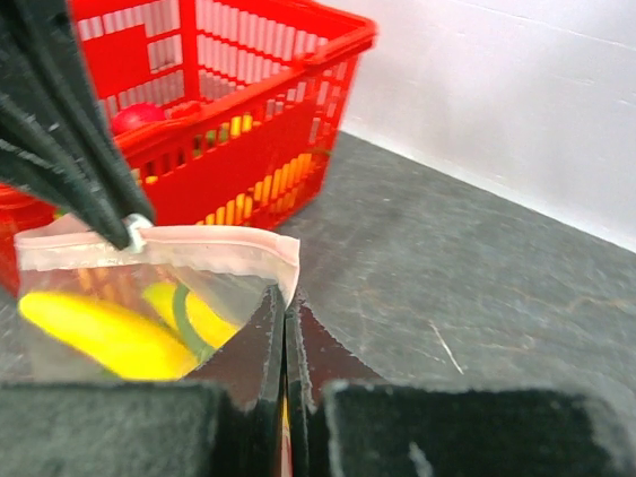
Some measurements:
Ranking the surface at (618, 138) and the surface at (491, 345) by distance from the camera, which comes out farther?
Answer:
surface at (618, 138)
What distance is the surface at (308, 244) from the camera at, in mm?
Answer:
619
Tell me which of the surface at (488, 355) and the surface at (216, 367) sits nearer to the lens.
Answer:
surface at (216, 367)
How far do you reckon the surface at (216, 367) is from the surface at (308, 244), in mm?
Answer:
535
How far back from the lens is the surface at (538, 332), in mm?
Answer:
553
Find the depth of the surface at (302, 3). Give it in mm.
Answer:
585
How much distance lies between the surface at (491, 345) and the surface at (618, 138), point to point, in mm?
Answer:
335
